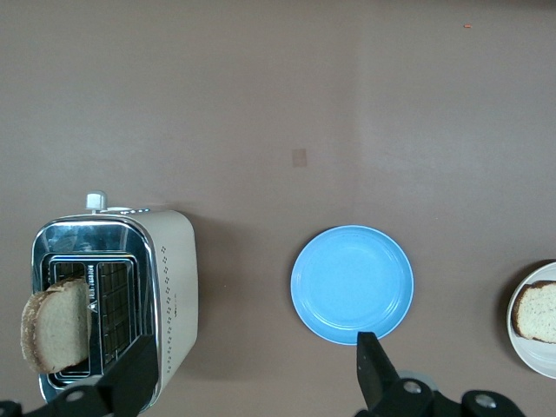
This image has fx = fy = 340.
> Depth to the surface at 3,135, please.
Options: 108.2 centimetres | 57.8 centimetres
57.8 centimetres
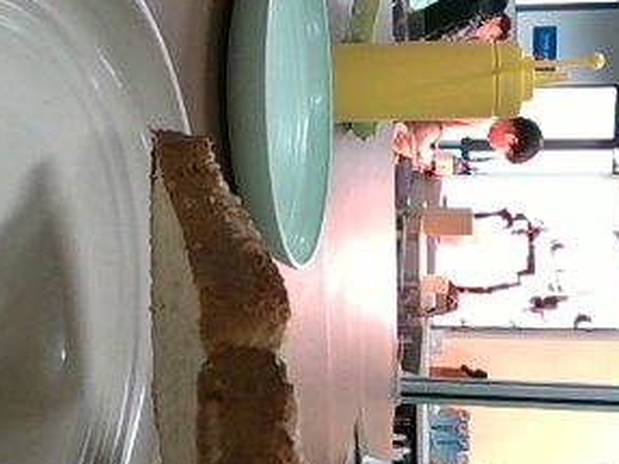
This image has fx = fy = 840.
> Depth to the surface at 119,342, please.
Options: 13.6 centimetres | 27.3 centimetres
27.3 centimetres
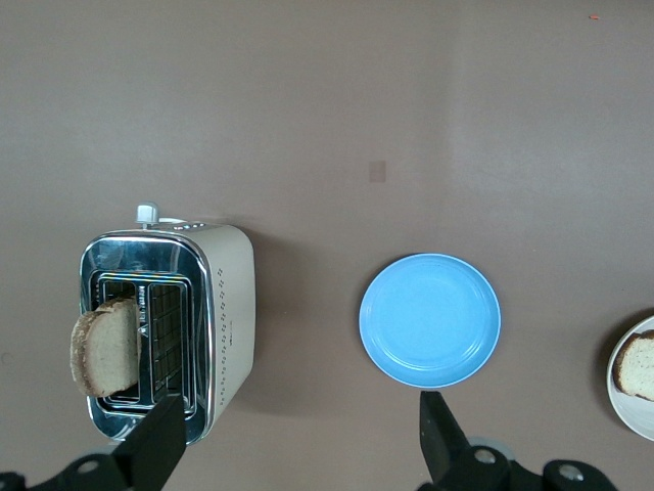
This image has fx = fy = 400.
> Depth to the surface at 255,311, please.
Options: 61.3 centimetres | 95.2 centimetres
61.3 centimetres
